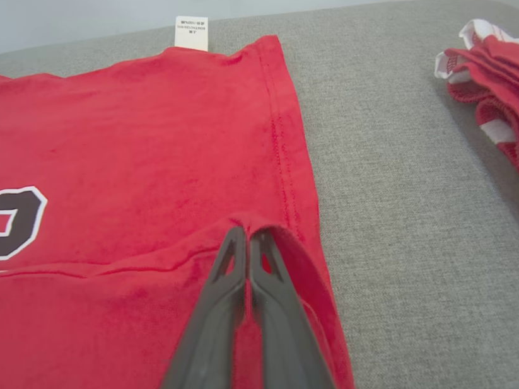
Q1. will need to grip the white label, how wide is it
[millimeters]
A1. About 25 mm, judging by the image.

Q2. quick check: the grey cushion or the white label closer to cam?
A2. the grey cushion

